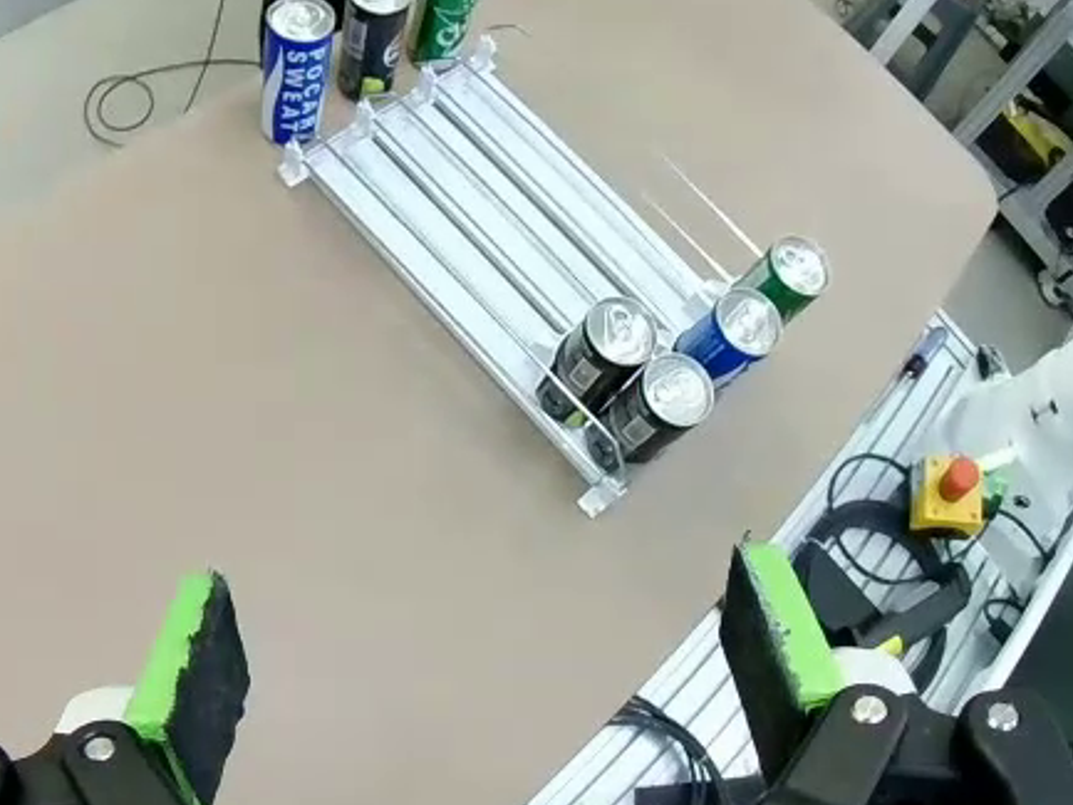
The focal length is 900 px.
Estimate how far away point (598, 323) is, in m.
0.588
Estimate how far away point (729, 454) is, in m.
0.706
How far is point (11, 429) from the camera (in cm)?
60.7
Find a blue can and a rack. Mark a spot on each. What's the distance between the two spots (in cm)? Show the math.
Blue can: pixel (737, 335), depth ≈ 58.4 cm
Rack: pixel (449, 174), depth ≈ 76.6 cm
Gap across the image ≈ 23.4 cm
Depth gap = 76.6 − 58.4 = 18.2 cm
Total distance = √(gap across the image² + depth gap²) = √(23.4² + 18.2²) = 29.6 cm
